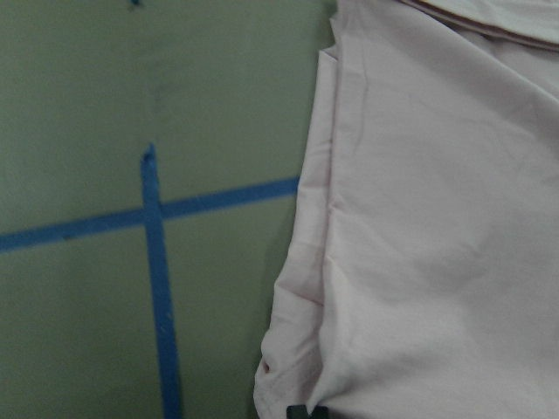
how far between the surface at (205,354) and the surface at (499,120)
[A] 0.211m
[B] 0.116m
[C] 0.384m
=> [A] 0.211m
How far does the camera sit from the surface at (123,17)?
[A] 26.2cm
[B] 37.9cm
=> [A] 26.2cm
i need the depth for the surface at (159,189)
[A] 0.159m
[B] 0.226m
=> [B] 0.226m
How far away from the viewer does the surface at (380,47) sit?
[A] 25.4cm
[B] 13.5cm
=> [A] 25.4cm
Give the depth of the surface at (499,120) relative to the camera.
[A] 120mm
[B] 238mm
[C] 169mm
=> [B] 238mm
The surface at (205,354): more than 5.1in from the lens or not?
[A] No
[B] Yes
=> [B] Yes
